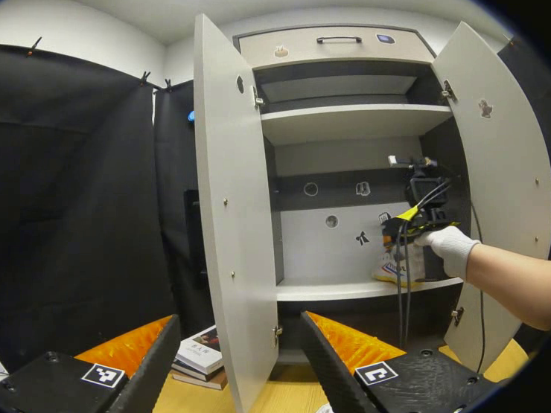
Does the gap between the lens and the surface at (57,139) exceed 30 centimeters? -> yep
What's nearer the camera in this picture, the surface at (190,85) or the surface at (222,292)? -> The surface at (222,292) sits closer.
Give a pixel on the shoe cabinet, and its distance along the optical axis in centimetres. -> (351,123), 53.1 centimeters
